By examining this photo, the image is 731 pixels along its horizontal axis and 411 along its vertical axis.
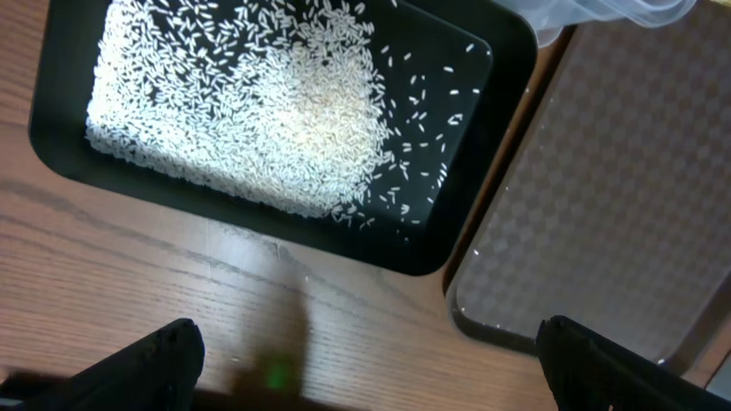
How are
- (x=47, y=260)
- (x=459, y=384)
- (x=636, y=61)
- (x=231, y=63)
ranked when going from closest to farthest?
(x=231, y=63)
(x=47, y=260)
(x=636, y=61)
(x=459, y=384)

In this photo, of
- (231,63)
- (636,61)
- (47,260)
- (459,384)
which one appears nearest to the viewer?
(231,63)

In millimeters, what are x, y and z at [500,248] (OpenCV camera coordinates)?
(115, 36, 322)

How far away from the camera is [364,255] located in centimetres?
28.7

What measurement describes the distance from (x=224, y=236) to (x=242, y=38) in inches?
5.60

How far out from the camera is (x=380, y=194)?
0.950ft

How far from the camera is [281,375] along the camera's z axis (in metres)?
0.326

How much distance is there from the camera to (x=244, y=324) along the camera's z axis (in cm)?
30.6

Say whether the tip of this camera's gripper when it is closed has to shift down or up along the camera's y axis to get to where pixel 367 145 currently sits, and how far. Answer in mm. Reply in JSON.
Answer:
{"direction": "up", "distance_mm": 79}

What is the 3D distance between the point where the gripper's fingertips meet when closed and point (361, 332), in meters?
0.243

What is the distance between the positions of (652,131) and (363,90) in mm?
250

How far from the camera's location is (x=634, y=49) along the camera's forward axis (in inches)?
11.36

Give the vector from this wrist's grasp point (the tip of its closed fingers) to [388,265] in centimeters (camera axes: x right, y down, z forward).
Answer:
(1.7, 1.2, 19.0)

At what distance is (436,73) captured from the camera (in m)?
0.270

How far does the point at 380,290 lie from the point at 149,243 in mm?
184

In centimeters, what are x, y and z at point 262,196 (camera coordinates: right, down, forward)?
(-7.8, -0.7, 27.4)

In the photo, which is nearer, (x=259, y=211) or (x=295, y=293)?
(x=259, y=211)

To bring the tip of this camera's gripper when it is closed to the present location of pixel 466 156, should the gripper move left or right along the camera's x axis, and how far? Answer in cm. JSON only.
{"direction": "right", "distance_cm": 7.6}

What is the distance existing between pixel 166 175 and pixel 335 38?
0.151 meters

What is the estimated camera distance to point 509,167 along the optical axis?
300 mm

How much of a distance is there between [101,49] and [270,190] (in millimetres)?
135

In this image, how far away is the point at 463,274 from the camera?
32.3 centimetres

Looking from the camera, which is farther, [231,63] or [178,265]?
[178,265]

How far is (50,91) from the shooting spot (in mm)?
207

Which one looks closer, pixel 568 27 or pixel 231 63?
pixel 231 63

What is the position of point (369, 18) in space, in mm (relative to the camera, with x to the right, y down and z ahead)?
(1, -128, 252)

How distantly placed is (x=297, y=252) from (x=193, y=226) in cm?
8.0
